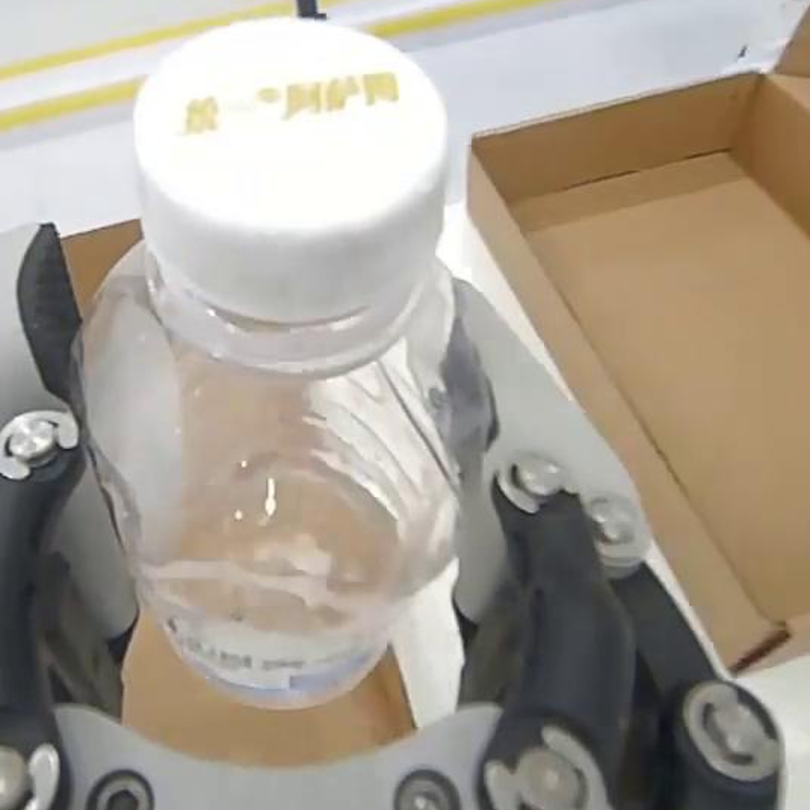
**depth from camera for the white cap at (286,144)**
The white cap at (286,144) sits about 0.082 metres away.

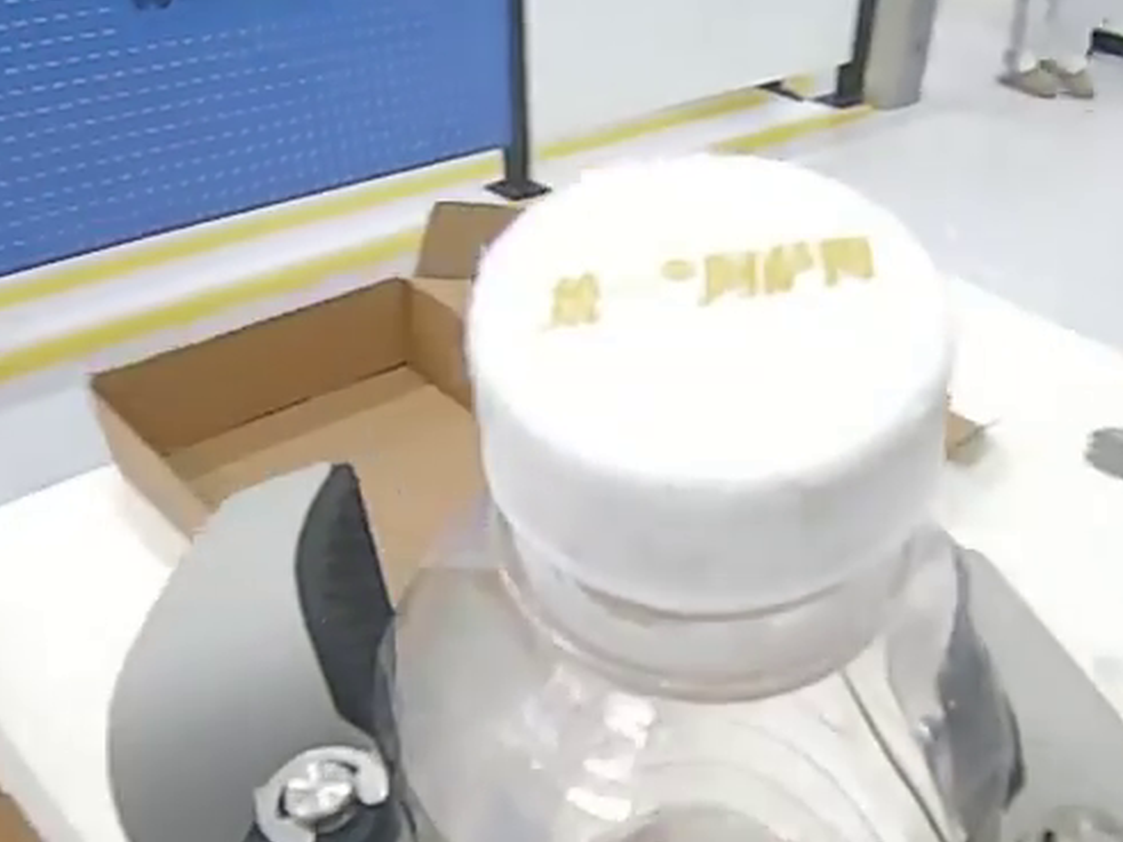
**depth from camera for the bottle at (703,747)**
The bottle at (703,747) sits about 0.095 metres away.

